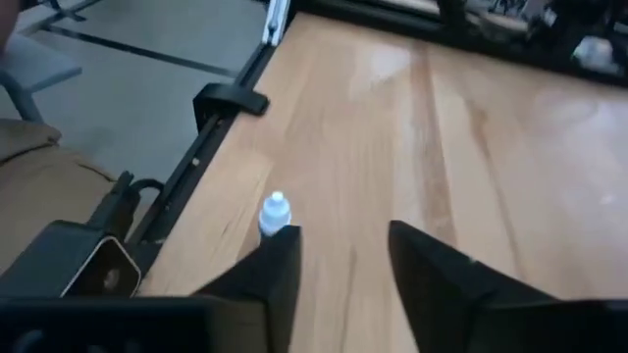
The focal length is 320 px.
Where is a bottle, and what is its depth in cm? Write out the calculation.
Position in the image: (276, 216)
Edge pixels: (259, 223), (288, 203)
Span in the image = √((288 − 259)² + (223 − 203)²) = 35 px
Physical span ≈ 1.9 cm
Depth = focal length × physical span ÷ span in the image = 320 × 1.9 ÷ 35 = 17.4 cm
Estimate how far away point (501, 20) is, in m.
0.469
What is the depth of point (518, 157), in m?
0.300
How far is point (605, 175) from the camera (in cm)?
30.5
